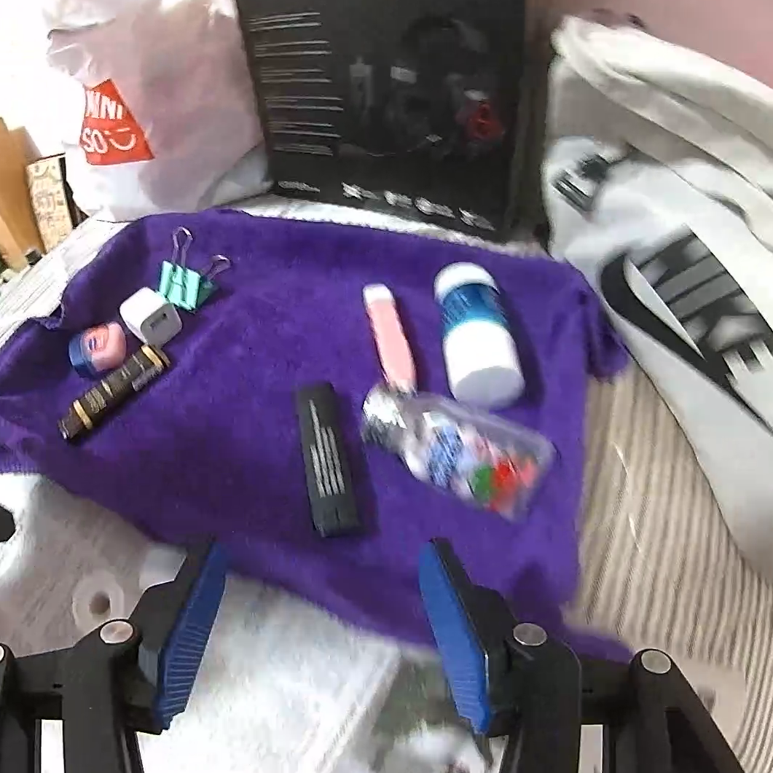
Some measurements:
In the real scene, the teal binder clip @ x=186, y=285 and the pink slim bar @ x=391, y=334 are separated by fourteen centimetres, point to point.
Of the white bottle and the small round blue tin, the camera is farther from the small round blue tin.
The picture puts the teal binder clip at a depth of twenty-eight centimetres.
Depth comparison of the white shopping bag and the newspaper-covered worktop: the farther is the white shopping bag.
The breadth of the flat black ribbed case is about two centimetres.
